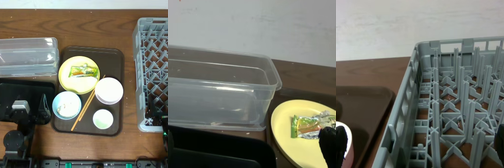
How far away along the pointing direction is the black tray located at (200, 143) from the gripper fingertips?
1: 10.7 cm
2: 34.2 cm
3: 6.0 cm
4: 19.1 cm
1
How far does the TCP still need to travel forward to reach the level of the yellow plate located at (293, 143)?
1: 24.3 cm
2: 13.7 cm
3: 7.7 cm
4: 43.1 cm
2
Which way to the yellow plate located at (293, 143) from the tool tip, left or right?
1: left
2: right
2
